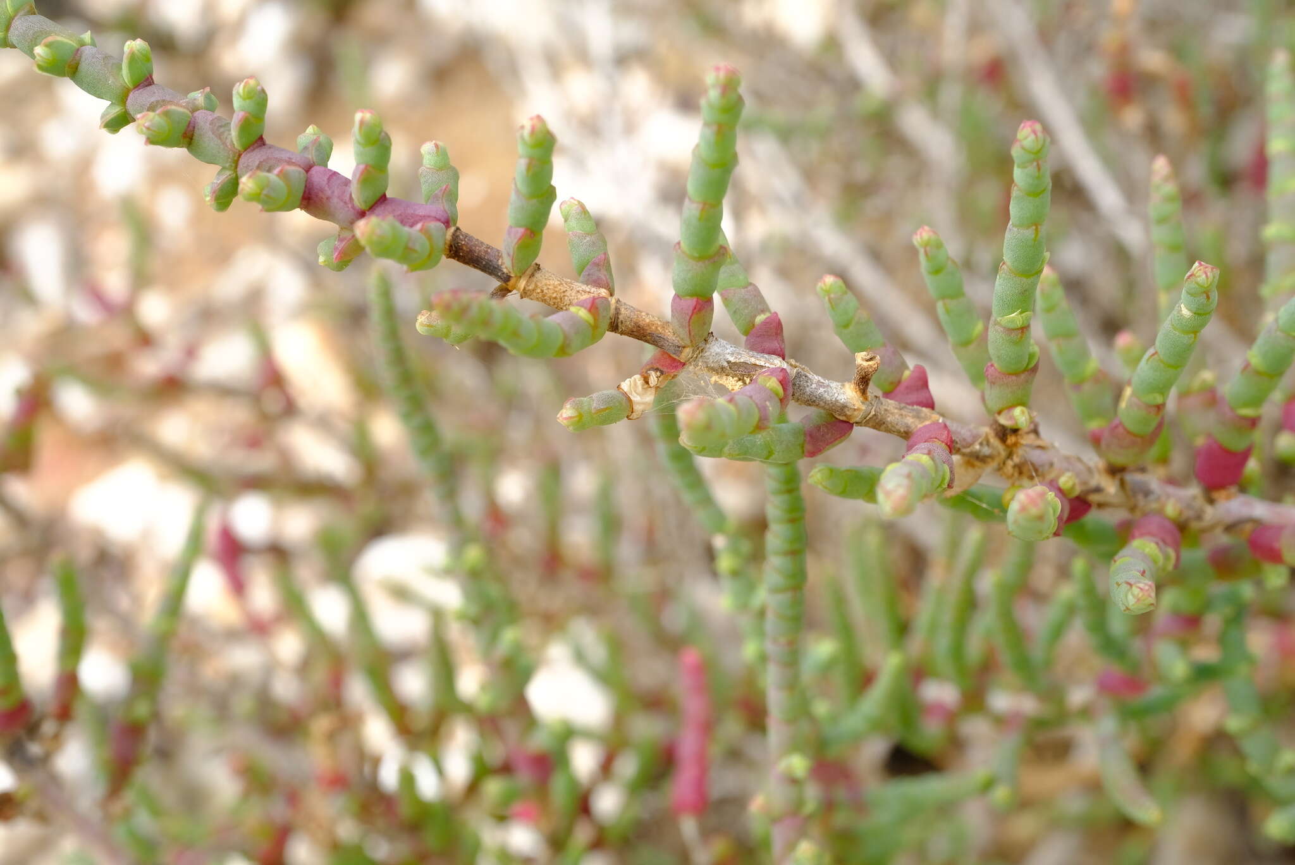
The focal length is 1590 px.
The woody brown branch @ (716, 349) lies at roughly 13.0 centimetres from the camera.
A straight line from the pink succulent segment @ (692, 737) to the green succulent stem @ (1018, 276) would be 8.7 centimetres long.
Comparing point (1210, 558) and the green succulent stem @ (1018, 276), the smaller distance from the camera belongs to the green succulent stem @ (1018, 276).
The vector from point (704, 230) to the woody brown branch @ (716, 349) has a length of 1.2 centimetres.
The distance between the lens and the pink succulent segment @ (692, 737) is 19.5 centimetres.
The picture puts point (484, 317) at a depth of 10.9 centimetres.
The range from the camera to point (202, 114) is 12.4 centimetres.
